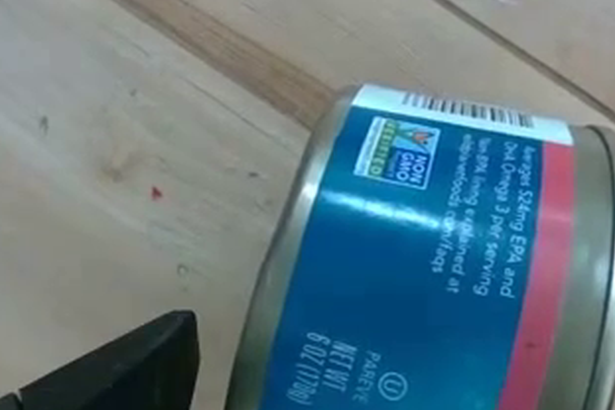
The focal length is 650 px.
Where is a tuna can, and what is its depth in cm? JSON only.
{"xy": [436, 328], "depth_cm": 7.8}
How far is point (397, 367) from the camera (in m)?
0.078
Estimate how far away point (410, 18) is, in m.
0.157
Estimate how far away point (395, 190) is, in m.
0.084
